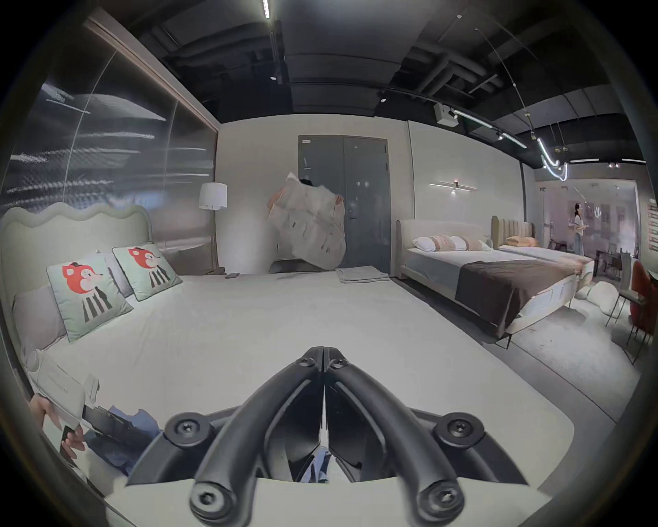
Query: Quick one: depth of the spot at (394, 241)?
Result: Close to 305.1 cm.
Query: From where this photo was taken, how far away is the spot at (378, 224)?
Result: Its depth is about 298.3 cm.
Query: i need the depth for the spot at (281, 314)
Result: About 71.2 cm from the camera.
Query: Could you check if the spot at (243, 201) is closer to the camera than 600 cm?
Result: Yep.
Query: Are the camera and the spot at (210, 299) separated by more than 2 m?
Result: Nope.
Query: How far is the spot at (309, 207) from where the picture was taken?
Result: 125.9 cm from the camera.
